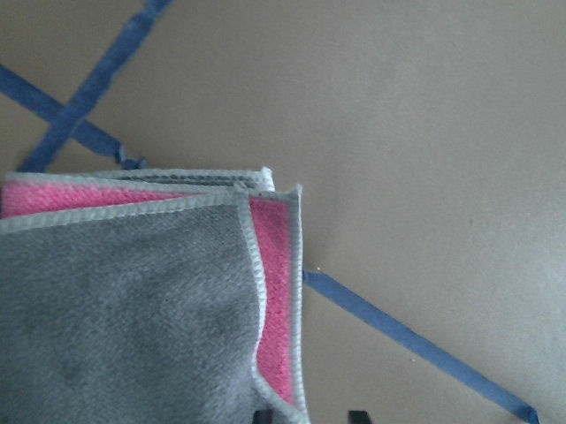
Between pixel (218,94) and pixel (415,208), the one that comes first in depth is pixel (218,94).
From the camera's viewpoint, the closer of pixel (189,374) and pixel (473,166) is pixel (189,374).
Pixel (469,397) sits 24.2 cm from the camera.
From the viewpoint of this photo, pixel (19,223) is 16.7 cm away.
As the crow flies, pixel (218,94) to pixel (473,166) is 15.3 cm.
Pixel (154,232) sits 18.3 cm from the camera.
